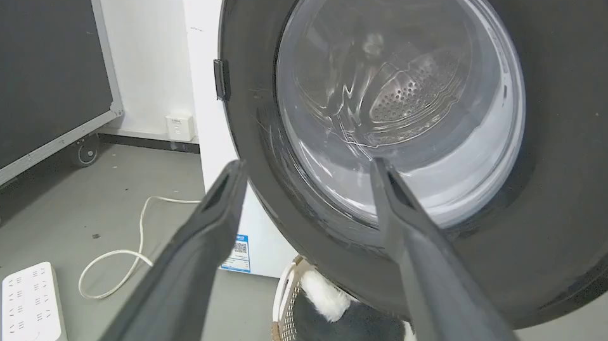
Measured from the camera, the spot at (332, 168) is 54 centimeters away.
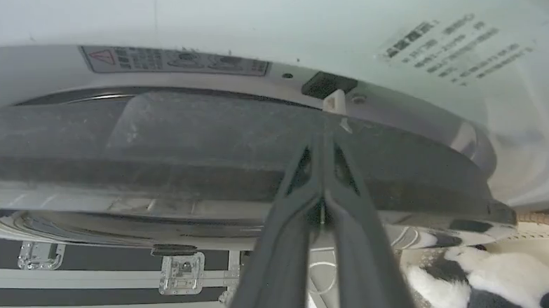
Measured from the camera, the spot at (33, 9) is 10 centimeters away.
